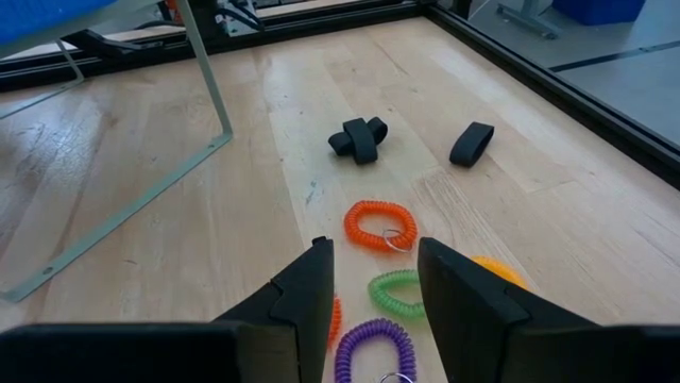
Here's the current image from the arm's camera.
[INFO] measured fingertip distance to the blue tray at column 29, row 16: 0.226 meters
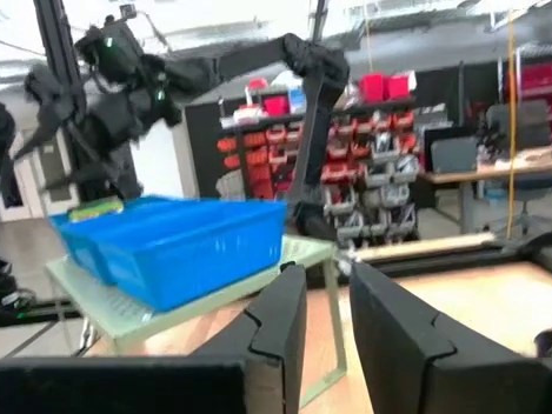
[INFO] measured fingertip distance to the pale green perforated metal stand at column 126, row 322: 0.233 meters
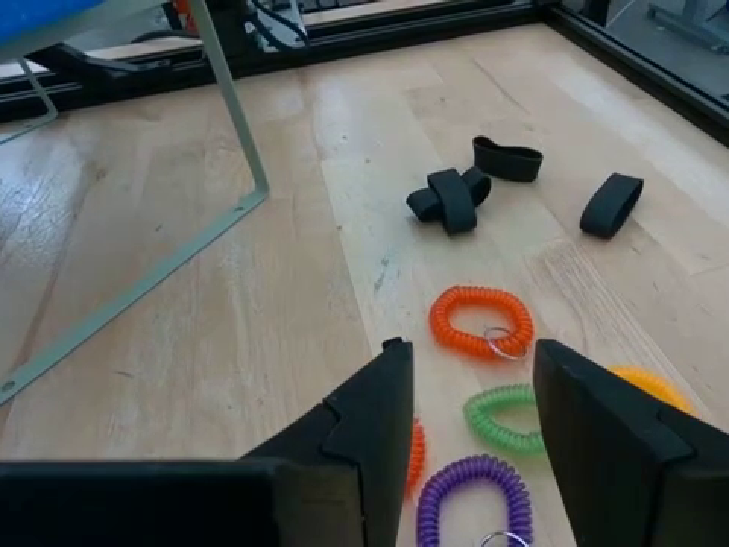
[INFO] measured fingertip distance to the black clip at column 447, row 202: 0.218 meters
